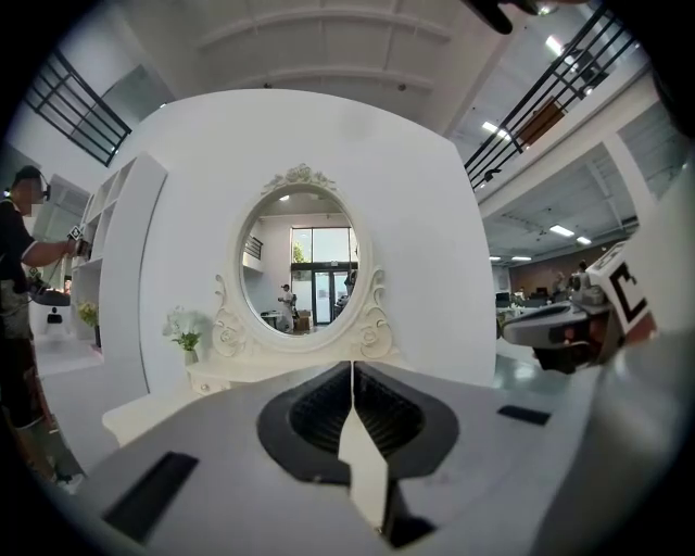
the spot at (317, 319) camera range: 56.6 cm
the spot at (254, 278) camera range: 57.5 cm
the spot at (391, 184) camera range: 68.7 cm
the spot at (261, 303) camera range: 56.0 cm
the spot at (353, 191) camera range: 66.4 cm
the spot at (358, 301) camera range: 53.3 cm
